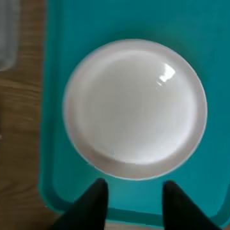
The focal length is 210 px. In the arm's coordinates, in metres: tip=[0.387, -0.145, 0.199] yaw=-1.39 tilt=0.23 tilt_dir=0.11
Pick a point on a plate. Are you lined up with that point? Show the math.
Plate: at (135, 109)
Where the gripper would land: (133, 107)
Offset right in the picture ≈ 0.003 m
Offset up in the picture ≈ -0.002 m
Picture right, in the arm's axes = (cos(yaw), sin(yaw)) = (cos(-1.39), sin(-1.39)) = (0.180, -0.984)
Picture up, in the arm's axes = (-sin(yaw), cos(yaw)) = (0.984, 0.180)
Move = offset right × picture right + offset up × picture up = 0.003 × (0.180, -0.984) + (-0.002) × (0.984, 0.180) = (-0.001, -0.003) m
New position = tip + move = (0.387, -0.145) + (-0.001, -0.003) = (0.386, -0.148) m
Distance to move = √((-0.001)² + (-0.003)²) = 0.003 m
Lined up (within 0.02 m)? 0.003 < 0.02, so yes
